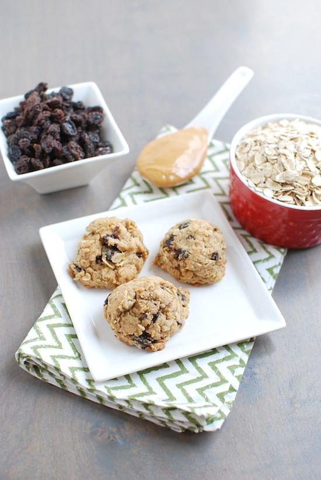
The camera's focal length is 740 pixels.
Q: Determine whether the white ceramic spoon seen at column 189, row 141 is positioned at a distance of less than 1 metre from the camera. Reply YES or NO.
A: YES.
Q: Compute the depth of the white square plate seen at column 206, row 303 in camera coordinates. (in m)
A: Approximately 0.517 metres.
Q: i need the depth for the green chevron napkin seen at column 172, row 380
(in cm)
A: Approximately 48.4 centimetres.
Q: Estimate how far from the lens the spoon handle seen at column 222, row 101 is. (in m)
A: Approximately 0.622 metres.
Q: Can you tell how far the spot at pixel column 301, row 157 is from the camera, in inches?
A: Approximately 20.6 inches.
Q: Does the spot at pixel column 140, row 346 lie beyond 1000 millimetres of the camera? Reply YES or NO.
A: NO.
